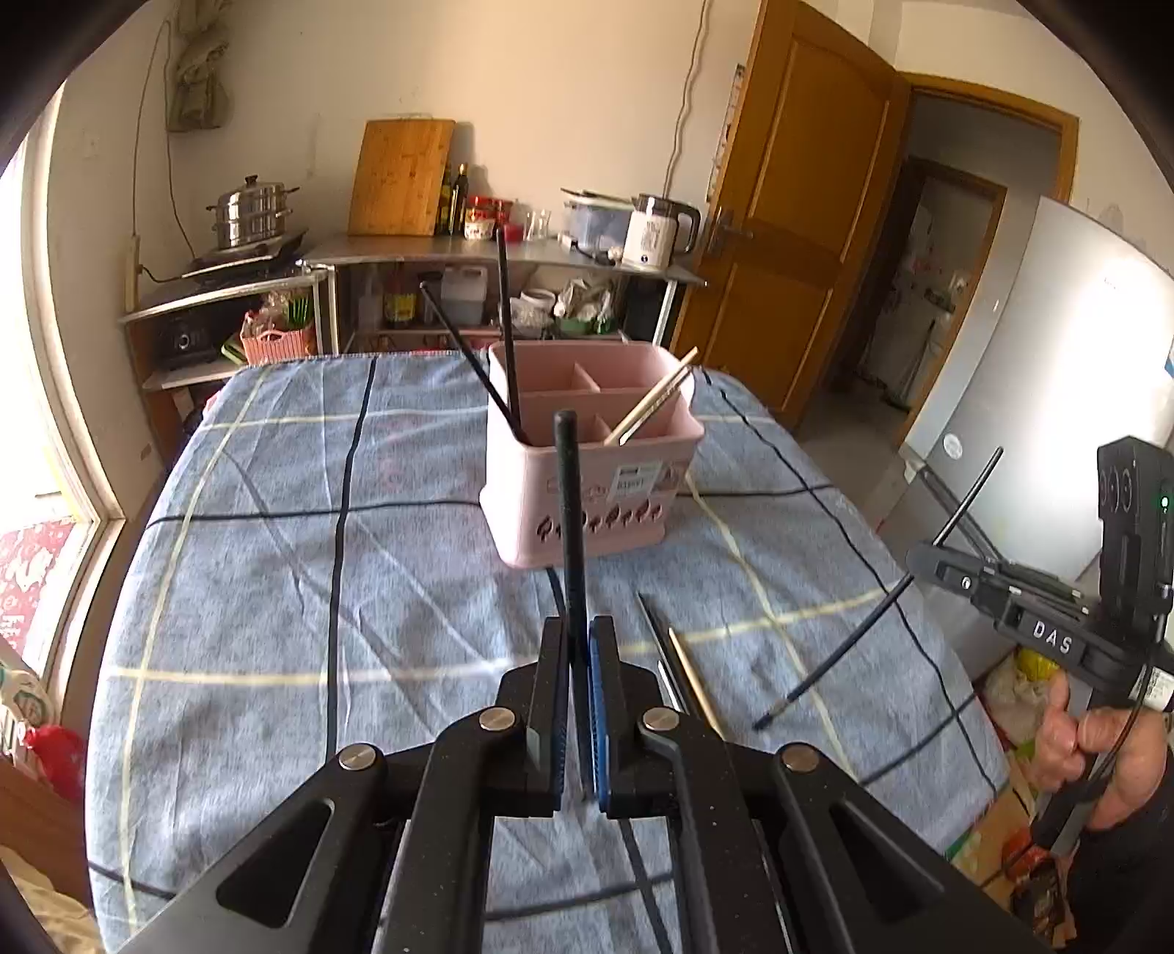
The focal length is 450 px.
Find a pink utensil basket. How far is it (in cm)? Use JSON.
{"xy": [527, 518], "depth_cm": 31.6}
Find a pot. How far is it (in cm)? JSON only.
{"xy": [250, 213], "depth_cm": 80.7}
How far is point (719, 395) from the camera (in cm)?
63.8
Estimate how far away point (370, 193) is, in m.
1.100
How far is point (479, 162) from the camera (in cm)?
117.8
